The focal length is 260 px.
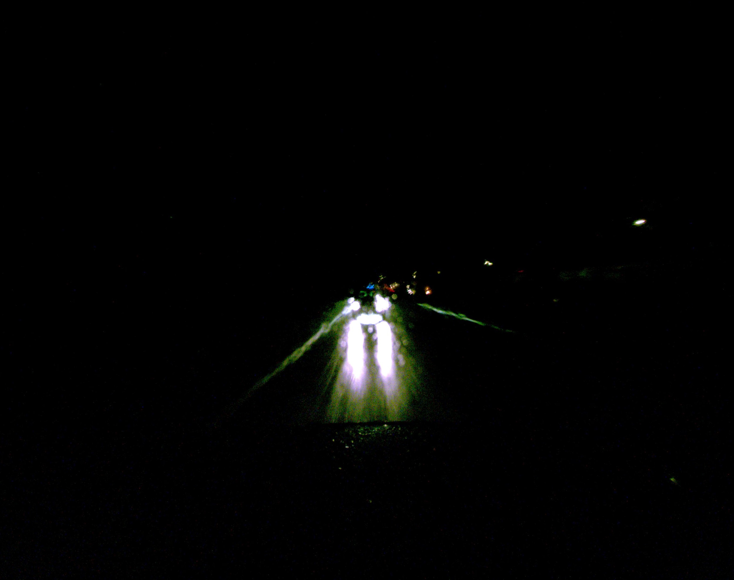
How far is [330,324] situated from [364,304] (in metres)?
2.03

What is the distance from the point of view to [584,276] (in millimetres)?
20249

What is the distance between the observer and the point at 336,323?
12.9 meters

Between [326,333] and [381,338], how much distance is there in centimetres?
234

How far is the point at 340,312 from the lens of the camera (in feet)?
55.9

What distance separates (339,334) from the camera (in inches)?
386

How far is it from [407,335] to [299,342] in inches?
149

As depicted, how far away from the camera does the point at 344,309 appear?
63.9 ft

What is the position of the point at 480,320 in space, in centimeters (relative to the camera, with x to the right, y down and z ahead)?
(522, 129, 1196)

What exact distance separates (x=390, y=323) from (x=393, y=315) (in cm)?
394

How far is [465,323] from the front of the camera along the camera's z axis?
1208cm

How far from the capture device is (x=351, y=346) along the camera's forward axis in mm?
7669

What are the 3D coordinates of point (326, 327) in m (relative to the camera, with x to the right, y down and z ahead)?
(-1.80, 1.46, 10.95)

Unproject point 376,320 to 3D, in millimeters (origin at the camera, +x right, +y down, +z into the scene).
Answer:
(399, 1372, 12939)

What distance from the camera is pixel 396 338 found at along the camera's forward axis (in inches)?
343

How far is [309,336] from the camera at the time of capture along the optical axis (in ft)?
27.9
